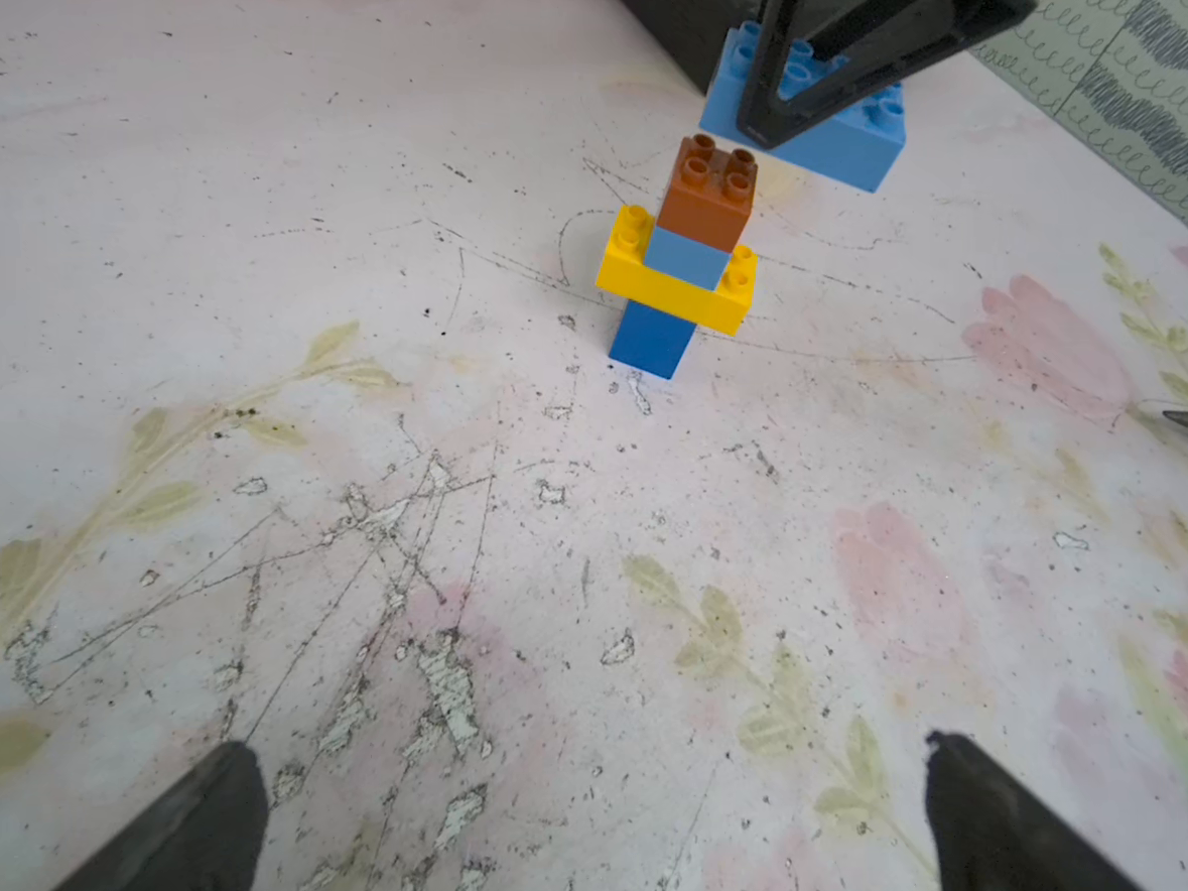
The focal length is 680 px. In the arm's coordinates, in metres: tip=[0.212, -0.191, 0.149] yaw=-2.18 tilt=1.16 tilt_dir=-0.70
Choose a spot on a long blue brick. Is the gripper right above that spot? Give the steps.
Long blue brick: at (844, 149)
Where the gripper would land: (497, 886)
Offset right in the picture ~ 0.085 m
Offset up in the picture ~ 0.177 m
Picture right, in the arm's axes = (cos(yaw), sin(yaw)) = (cos(-2.18), sin(-2.18)) = (-0.572, -0.820)
Picture up, in the arm's axes = (-sin(yaw), cos(yaw)) = (0.820, -0.572)
Move = offset right * picture right + offset up * picture up = 0.085 * (-0.572, -0.820) + 0.177 * (0.820, -0.572) = (0.097, -0.171) m
Goal = tip + move = (0.212, -0.191) + (0.097, -0.171) = (0.309, -0.362) m
Distance to move = sqrt(0.097**2 + (-0.171)**2) = 0.197 m
Lined up (within 0.02 m)? 0.197 >= 0.02, so no
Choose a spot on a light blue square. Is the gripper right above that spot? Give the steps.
Light blue square: at (687, 259)
Where the gripper would land: (497, 886)
Offset right in the picture ~ 0.051 m
Offset up in the picture ~ 0.188 m
Picture right, in the arm's axes = (cos(yaw), sin(yaw)) = (cos(-2.18), sin(-2.18)) = (-0.572, -0.820)
Picture up, in the arm's axes = (-sin(yaw), cos(yaw)) = (0.820, -0.572)
Move = offset right * picture right + offset up * picture up = 0.051 * (-0.572, -0.820) + 0.188 * (0.820, -0.572) = (0.125, -0.149) m
Goal = tip + move = (0.212, -0.191) + (0.125, -0.149) = (0.337, -0.340) m
Distance to move = sqrt(0.125**2 + (-0.149)**2) = 0.194 m
Lined up (within 0.02 m)? 0.194 >= 0.02, so no
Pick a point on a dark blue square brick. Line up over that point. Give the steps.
Dark blue square brick: at (651, 343)
Where the gripper would land: (497, 886)
Offset right in the picture ~ 0.051 m
Offset up in the picture ~ 0.191 m
Picture right, in the arm's axes = (cos(yaw), sin(yaw)) = (cos(-2.18), sin(-2.18)) = (-0.572, -0.820)
Picture up, in the arm's axes = (-sin(yaw), cos(yaw)) = (0.820, -0.572)
Move = offset right * picture right + offset up * picture up = 0.051 * (-0.572, -0.820) + 0.191 * (0.820, -0.572) = (0.127, -0.151) m
Goal = tip + move = (0.212, -0.191) + (0.127, -0.151) = (0.339, -0.342) m
Distance to move = sqrt(0.127**2 + (-0.151)**2) = 0.197 m
Lined up before the move (within 0.02 m)? 0.197 >= 0.02, so no
